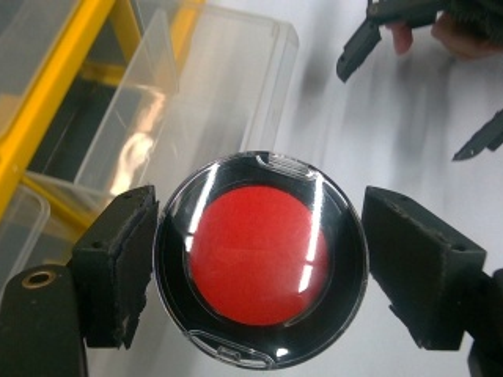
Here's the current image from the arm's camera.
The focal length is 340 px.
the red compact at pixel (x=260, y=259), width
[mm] 53 millimeters.
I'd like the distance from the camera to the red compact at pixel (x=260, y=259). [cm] 8 centimeters.
